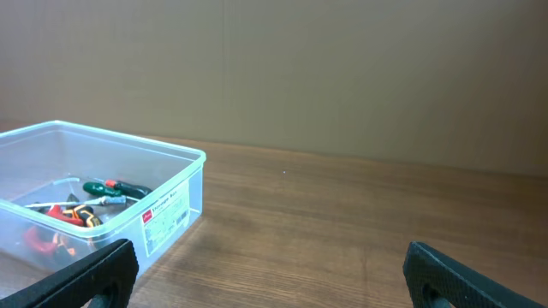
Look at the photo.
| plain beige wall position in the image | (342, 68) |
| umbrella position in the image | no umbrella in this image |
